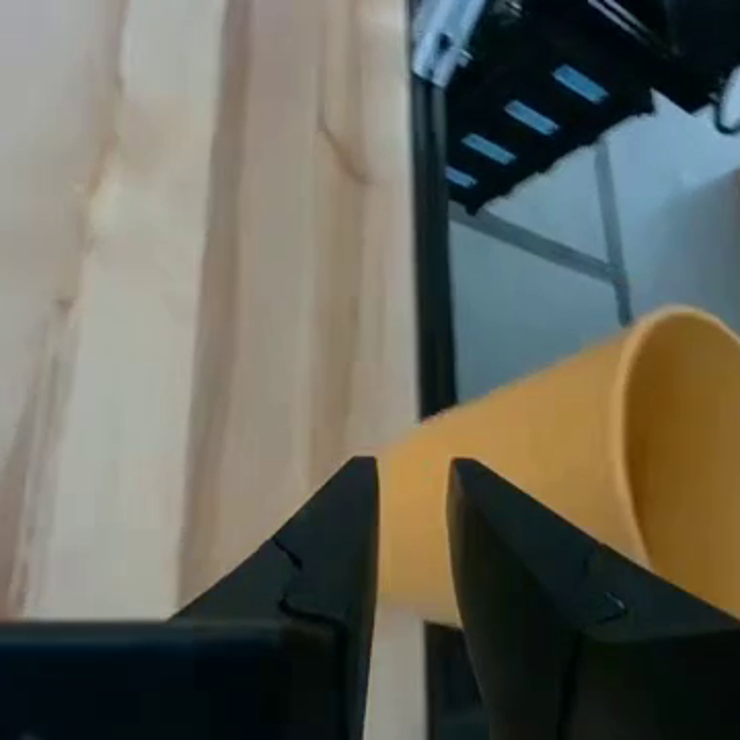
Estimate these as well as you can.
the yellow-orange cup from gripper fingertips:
5 cm.
